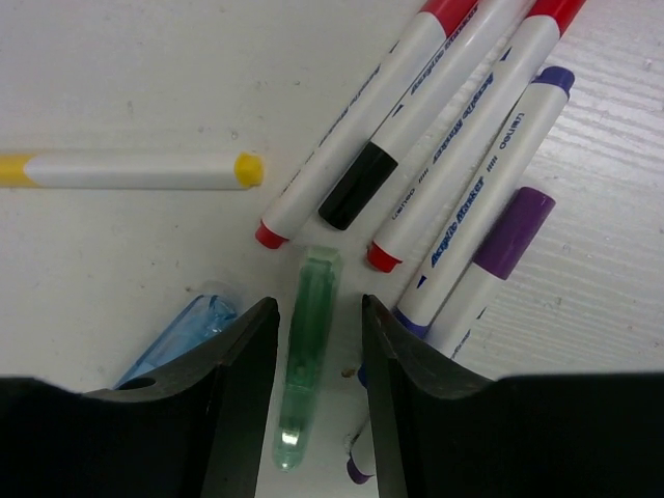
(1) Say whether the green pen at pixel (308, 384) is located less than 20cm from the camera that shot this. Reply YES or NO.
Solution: YES
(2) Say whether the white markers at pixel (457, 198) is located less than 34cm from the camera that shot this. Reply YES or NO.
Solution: YES
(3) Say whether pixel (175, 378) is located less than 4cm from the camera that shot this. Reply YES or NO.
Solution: NO
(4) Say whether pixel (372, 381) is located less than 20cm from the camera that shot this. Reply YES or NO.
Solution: YES
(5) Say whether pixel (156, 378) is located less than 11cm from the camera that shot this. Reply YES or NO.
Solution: YES
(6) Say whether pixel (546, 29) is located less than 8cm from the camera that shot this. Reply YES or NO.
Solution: NO
